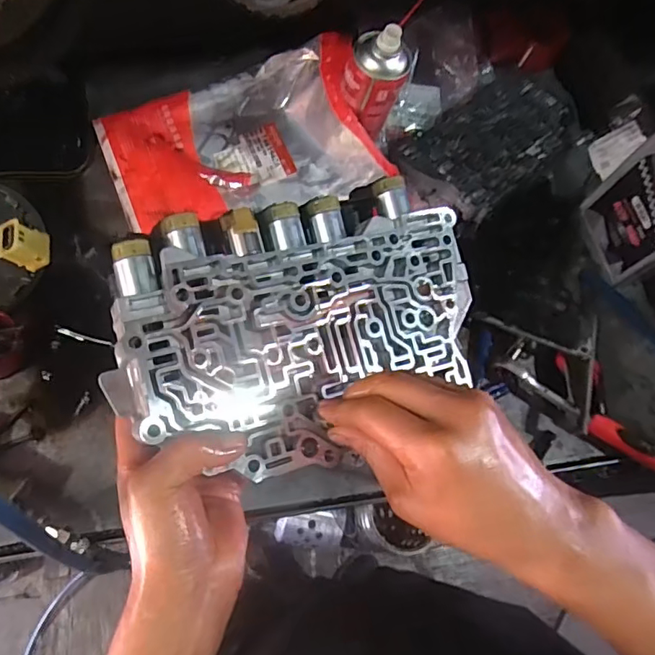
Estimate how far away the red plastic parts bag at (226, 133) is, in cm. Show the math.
Edge pixels: (117, 195), (353, 111)
True size ≈ 30.4 cm
Apparent size = sqrt((353 - 117)^2 + (195 - 111)^2) = 251 px
Focal length ≈ 540 px
Distance = focal length * true size / apparent size = 540 * 30.4 / 251 = 65.4 cm
